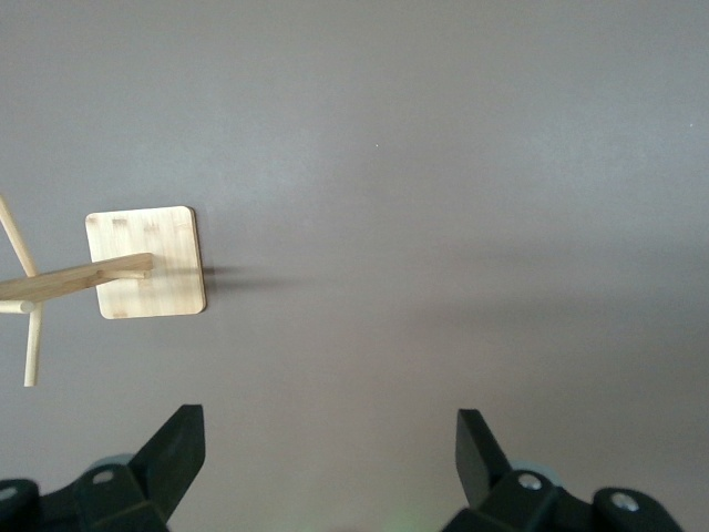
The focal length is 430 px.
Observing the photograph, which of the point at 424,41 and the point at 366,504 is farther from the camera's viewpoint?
the point at 366,504

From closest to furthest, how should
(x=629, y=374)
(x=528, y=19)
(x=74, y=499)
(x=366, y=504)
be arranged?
(x=74, y=499)
(x=528, y=19)
(x=629, y=374)
(x=366, y=504)

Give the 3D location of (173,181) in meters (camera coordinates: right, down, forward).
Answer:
(-0.268, -0.130, 0.621)

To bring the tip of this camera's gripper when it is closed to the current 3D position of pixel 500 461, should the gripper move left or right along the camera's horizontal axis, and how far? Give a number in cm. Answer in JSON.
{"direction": "right", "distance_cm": 4.9}

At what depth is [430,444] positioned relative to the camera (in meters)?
0.673

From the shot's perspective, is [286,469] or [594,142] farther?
[286,469]

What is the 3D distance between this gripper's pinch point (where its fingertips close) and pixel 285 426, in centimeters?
55.3

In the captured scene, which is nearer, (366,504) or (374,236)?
(374,236)

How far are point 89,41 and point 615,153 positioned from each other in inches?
29.68

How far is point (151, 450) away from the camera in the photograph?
11.8cm

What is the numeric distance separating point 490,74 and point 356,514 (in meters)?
0.702

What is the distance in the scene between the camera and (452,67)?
586 millimetres

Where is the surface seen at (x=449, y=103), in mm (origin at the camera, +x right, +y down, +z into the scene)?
(127, -232, 594)

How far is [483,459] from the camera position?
118 mm

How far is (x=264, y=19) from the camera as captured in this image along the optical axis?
0.584 m

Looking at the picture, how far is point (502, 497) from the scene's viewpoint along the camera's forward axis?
0.100 meters

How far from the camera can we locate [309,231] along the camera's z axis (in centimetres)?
62.7

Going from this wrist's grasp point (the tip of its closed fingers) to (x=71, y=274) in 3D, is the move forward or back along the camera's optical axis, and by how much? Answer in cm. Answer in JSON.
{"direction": "forward", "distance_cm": 28.8}

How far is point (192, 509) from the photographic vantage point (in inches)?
27.81

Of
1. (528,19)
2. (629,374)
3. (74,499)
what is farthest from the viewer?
(629,374)

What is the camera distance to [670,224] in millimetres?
612

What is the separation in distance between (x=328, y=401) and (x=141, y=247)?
364 millimetres

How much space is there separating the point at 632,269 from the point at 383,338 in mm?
377

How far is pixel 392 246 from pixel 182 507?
1.816ft

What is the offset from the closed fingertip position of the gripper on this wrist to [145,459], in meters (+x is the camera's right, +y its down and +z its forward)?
(-0.047, -0.011, -0.048)

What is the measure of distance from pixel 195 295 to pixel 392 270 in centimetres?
29.5

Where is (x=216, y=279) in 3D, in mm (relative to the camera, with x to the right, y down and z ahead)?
(-212, 14, 643)
